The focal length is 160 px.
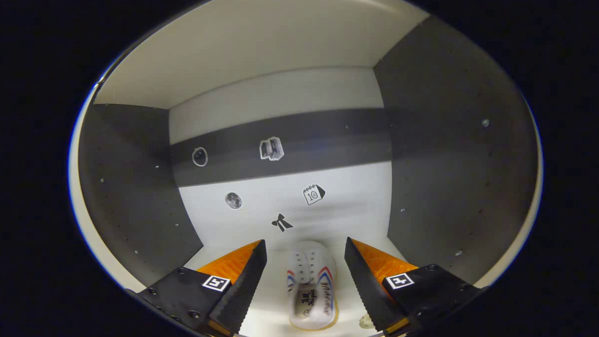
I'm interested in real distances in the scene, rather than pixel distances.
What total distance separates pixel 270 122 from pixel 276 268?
1.042ft

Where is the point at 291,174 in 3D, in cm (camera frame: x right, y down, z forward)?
(-1.5, 1.2, 28.4)

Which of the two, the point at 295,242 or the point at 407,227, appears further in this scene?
the point at 295,242

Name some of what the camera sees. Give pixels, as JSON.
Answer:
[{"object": "shelved sneaker", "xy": [311, 289]}]

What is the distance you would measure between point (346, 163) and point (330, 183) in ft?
0.171

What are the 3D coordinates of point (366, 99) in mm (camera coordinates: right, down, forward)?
(130, -158, 264)

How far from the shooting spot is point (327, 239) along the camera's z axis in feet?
0.995

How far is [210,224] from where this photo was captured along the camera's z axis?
299 mm

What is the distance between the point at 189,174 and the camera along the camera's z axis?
11.16 inches

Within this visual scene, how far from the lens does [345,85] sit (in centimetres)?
26.2

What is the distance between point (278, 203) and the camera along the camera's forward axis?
29.0 centimetres

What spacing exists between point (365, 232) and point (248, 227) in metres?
0.255

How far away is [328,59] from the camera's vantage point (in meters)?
0.233

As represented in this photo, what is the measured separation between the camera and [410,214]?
21.7cm

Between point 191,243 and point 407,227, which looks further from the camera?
point 191,243

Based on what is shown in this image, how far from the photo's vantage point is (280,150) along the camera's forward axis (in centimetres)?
27.7

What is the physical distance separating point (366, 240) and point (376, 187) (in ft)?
0.481
